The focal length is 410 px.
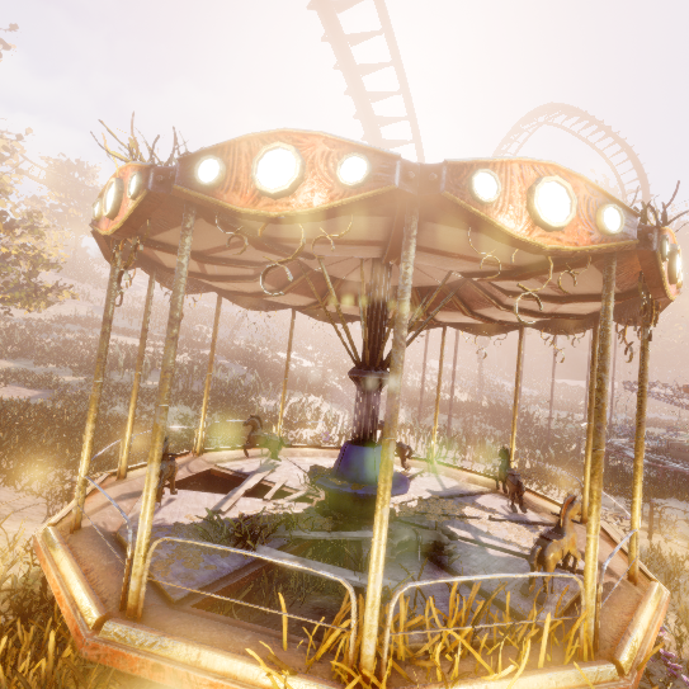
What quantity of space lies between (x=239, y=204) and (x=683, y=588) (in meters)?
10.3

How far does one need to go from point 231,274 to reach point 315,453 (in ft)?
16.6

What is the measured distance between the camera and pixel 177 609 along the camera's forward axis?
3.70 metres

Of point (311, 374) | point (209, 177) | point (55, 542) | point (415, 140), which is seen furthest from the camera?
point (311, 374)

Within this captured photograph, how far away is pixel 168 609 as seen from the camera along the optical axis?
11.4ft

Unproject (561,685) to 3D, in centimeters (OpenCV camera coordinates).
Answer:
(158, 247, 291)

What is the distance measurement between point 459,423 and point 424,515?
70.8 ft

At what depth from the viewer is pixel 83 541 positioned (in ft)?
14.9

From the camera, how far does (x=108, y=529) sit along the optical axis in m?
5.03

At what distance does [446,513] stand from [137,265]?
6349 millimetres

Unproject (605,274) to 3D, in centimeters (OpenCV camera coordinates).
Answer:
(231, -62, 343)

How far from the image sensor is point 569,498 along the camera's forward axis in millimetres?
4498

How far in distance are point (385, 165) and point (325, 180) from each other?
43 cm

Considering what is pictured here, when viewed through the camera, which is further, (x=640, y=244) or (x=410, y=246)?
(x=640, y=244)

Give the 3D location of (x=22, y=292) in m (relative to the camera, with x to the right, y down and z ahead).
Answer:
(-10.75, -1.78, 14.22)

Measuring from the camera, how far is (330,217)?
9.73 ft

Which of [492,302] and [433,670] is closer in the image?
[433,670]

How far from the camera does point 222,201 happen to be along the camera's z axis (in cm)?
308

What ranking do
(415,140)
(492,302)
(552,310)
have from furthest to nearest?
(415,140)
(492,302)
(552,310)

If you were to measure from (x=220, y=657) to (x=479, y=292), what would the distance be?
19.1 ft

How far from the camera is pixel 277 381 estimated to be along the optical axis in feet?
84.6

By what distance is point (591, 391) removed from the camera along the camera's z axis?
654 cm
